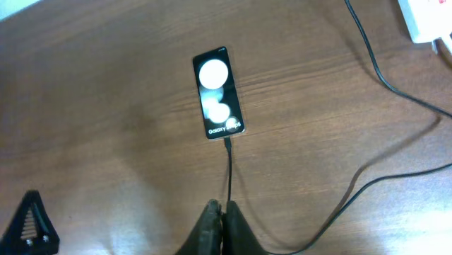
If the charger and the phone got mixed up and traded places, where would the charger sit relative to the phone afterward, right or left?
left

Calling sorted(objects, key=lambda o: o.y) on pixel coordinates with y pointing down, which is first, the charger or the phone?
the charger

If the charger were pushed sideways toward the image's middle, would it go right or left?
left

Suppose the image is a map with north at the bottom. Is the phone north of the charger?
yes

